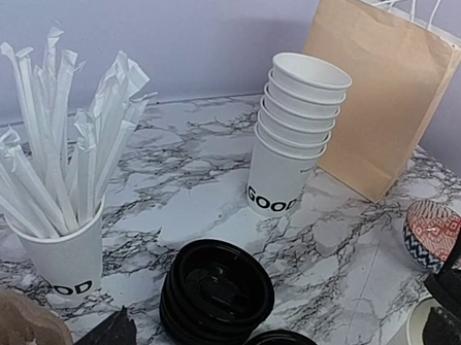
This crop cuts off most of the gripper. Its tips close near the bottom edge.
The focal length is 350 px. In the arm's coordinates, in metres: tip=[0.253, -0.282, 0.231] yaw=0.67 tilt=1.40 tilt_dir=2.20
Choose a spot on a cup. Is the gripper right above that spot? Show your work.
Cup: pixel (68, 261)
Where the gripper would land: below the image
Offset right in the image ≈ -0.133 m
Offset up in the image ≈ 0.098 m
Image right, in the arm's axes = (cos(yaw), sin(yaw)) = (cos(0.67), sin(0.67)) = (0.784, 0.621)
Image up, in the arm's axes = (-sin(yaw), cos(yaw)) = (-0.621, 0.784)
Move = offset right × image right + offset up × image up = -0.133 × (0.784, 0.621) + 0.098 × (-0.621, 0.784) = (-0.165, -0.006) m
New position = tip + move = (0.253, -0.282) + (-0.165, -0.006) = (0.088, -0.288) m
Length of the move = √((-0.165)² + (-0.006)²) = 0.165 m
Lined up (within 0.02 m)? 0.165 ≥ 0.02, so no
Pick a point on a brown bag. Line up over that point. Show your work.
Brown bag: pixel (400, 60)
Where the gripper would land: below the image
Offset right in the image ≈ 0.169 m
Offset up in the image ≈ 0.381 m
Image right, in the arm's axes = (cos(yaw), sin(yaw)) = (cos(0.67), sin(0.67)) = (0.784, 0.621)
Image up, in the arm's axes = (-sin(yaw), cos(yaw)) = (-0.621, 0.784)
Move = offset right × image right + offset up × image up = 0.169 × (0.784, 0.621) + 0.381 × (-0.621, 0.784) = (-0.104, 0.404) m
New position = tip + move = (0.253, -0.282) + (-0.104, 0.404) = (0.149, 0.122) m
Length of the move = √((-0.104)² + 0.404²) = 0.417 m
Lined up to begin with (within 0.02 m)? 0.417 ≥ 0.02, so no
